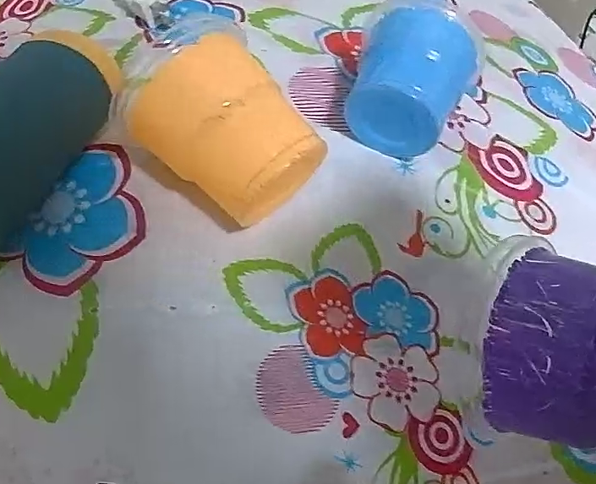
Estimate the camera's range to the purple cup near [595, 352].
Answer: 129 mm.
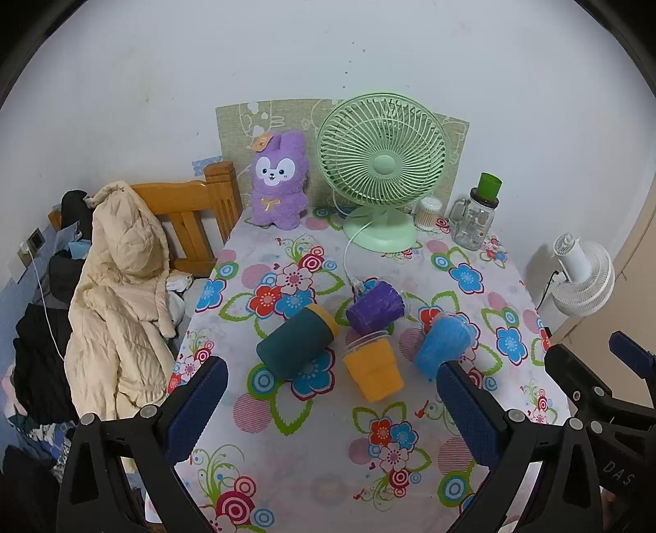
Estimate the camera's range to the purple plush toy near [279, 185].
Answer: 504 mm.
